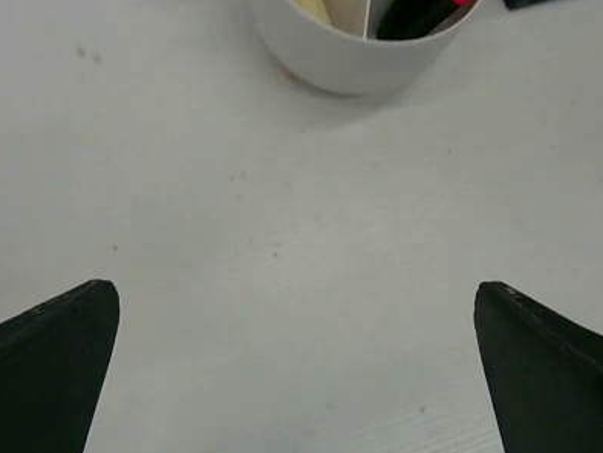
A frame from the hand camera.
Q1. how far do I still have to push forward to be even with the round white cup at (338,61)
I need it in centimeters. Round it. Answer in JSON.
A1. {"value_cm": 22}

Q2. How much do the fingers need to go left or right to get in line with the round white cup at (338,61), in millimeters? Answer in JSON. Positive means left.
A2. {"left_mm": -19}

